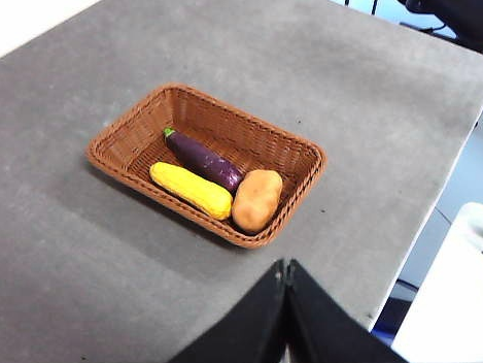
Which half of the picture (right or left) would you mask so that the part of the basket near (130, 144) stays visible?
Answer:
Right
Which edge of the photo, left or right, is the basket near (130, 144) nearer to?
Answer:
Left
